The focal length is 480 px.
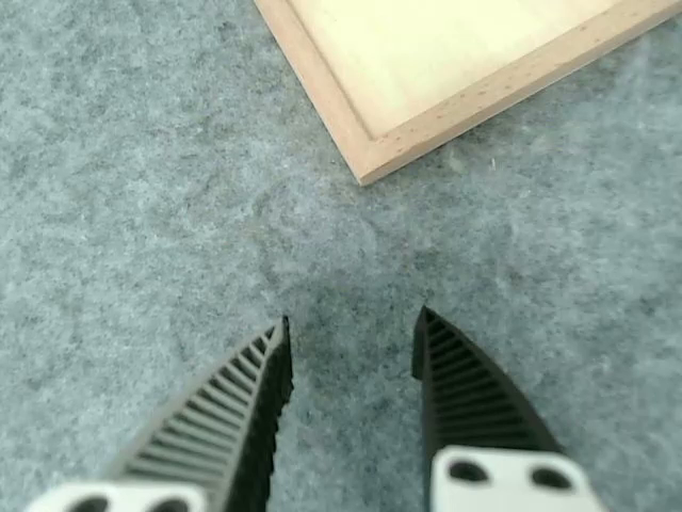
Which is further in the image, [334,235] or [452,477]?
[334,235]

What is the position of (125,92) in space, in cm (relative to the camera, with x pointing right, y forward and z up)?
(-7.4, 16.7, 5.7)

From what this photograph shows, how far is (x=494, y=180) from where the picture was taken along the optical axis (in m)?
0.14

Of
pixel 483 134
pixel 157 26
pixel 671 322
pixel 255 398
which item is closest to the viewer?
pixel 255 398

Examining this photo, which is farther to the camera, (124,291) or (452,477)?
(124,291)

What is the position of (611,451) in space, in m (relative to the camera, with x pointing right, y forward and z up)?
(0.065, 0.115, -0.046)

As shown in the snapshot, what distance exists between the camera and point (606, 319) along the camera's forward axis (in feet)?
0.40

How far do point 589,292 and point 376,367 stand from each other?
5.8cm

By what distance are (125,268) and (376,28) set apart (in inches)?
4.32

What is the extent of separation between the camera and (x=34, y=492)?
5.49 inches

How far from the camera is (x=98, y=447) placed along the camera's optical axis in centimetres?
13.9

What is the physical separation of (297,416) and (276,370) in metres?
0.03

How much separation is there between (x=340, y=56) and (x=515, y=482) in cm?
13.0

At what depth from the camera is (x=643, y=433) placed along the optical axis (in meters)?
0.12

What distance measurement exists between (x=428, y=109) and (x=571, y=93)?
0.131ft

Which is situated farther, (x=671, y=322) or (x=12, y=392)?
(x=12, y=392)

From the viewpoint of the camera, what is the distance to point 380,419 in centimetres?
12.7

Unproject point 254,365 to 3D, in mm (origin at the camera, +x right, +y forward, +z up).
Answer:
(-19, 106, -24)

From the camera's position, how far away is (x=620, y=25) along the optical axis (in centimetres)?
13.5

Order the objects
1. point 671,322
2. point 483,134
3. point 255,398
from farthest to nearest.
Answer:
point 483,134 → point 671,322 → point 255,398

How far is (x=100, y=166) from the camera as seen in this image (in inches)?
6.35

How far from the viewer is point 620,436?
0.379 feet

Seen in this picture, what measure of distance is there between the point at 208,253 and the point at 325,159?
0.05 meters
